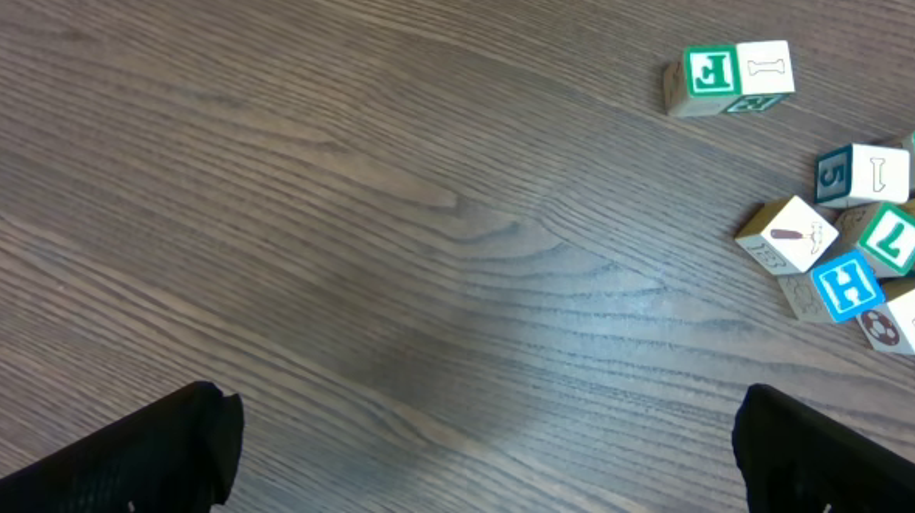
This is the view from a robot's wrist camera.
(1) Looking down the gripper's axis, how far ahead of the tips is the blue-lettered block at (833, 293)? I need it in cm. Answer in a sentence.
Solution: The blue-lettered block at (833, 293) lies ahead of the gripper tips, along the gripper axis, by 15.1 cm.
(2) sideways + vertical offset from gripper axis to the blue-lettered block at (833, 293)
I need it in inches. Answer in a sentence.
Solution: In the gripper's own frame, pointing the fingers straight at the blue-lettered block at (833, 293) calls for a shift of 7.6 in right and 2.8 in down.
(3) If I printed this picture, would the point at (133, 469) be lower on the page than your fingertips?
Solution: Yes.
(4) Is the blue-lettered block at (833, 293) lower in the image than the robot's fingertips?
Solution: No.
